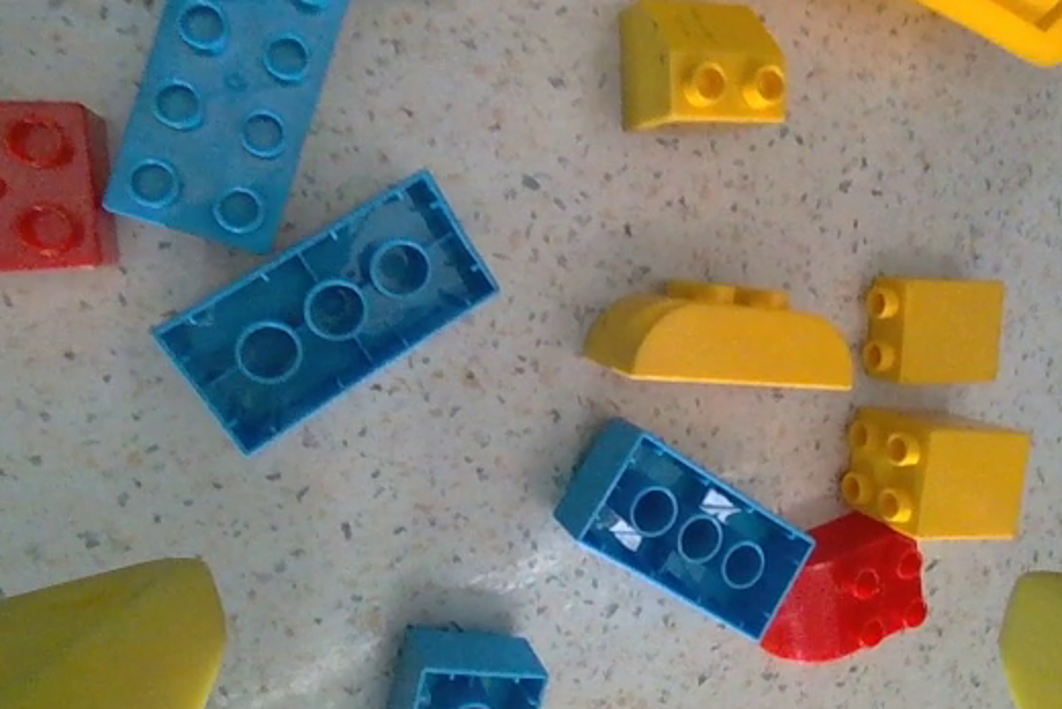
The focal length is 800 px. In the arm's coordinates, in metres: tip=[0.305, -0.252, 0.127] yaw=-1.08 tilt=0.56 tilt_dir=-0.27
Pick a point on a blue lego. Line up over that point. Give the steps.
Blue lego: at (685, 528)
Going straight down, the gripper lands at: (428, 423)
Gap right in the picture ≈ 0.060 m
Gap up in the picture ≈ -0.028 m
Picture right, in the arm's axes = (cos(yaw), sin(yaw)) = (cos(-1.08), sin(-1.08)) = (0.471, -0.882)
Picture up, in the arm's axes = (-sin(yaw), cos(yaw)) = (0.882, 0.471)
Move = gap right × picture right + gap up × picture up = 0.060 × (0.471, -0.882) + (-0.028) × (0.882, 0.471) = (0.004, -0.066) m
Goal = tip + move = (0.305, -0.252) + (0.004, -0.066) = (0.309, -0.318) m
Distance to move = √(0.004² + (-0.066)²) = 0.066 m
Lined up before the move (within 0.02 m)? 0.066 ≥ 0.02, so no
